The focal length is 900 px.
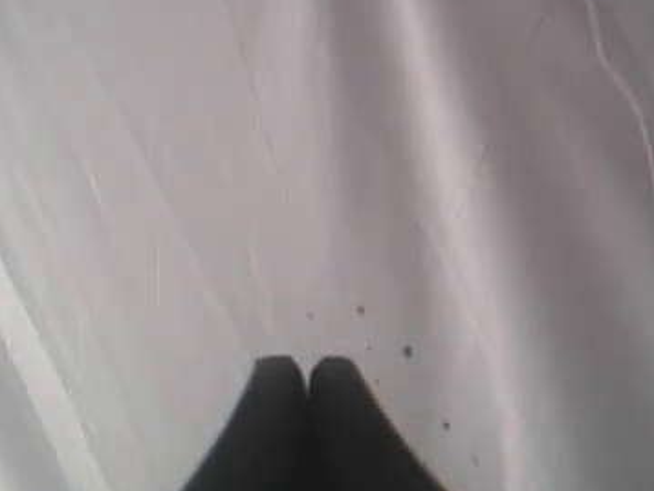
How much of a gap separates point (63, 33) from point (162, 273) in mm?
195

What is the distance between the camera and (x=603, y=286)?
552 millimetres

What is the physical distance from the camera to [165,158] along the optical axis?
0.64m

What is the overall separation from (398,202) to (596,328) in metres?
0.14

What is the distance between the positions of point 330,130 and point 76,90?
0.671ft

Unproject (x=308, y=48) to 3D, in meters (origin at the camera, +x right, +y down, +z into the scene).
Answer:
(-0.012, -0.131, 0.595)

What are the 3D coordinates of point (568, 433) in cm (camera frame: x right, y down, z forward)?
(14.5, 11.2, 56.3)

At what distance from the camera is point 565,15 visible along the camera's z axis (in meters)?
0.55

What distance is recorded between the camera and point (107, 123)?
0.65 metres

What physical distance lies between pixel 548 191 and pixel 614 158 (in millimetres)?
42

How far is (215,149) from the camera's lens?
0.63 m

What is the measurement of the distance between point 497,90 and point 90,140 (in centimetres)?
30.0

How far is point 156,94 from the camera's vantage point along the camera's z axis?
2.096 feet

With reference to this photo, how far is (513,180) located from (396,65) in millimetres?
106

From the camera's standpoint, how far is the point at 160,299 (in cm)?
65.3

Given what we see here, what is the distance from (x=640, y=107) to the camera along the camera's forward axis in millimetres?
539

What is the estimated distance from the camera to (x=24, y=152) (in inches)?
26.76

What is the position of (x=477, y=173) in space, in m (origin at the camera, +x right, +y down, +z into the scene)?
(0.094, -0.045, 0.566)
